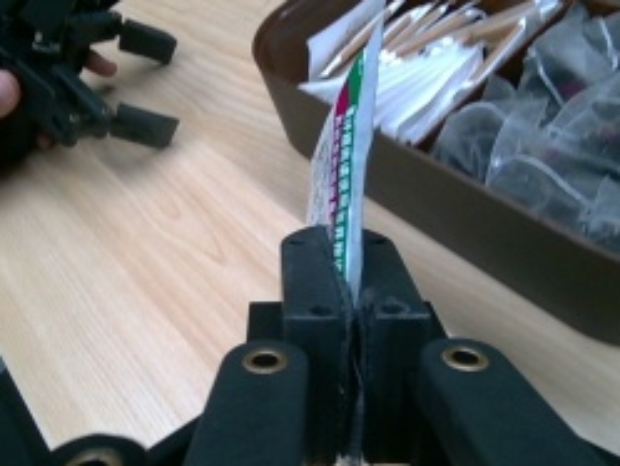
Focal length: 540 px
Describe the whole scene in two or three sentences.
A black gripper in the foreground holds a thin, flat packet with green and magenta printed stripes above a light wood-grain table. Behind it is a brown divided box with white paper packets on one side and sheer grey pouches on the other. At the upper left, a hand is partly visible beside another black gripper.
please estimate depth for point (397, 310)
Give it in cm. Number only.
7.8
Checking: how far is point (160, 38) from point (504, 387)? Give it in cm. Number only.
39.6
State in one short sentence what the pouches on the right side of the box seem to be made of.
They seem to be made of a sheer, mesh-like fabric.
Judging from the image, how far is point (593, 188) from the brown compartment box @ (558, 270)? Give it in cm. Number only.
3.3
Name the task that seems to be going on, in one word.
Sorting
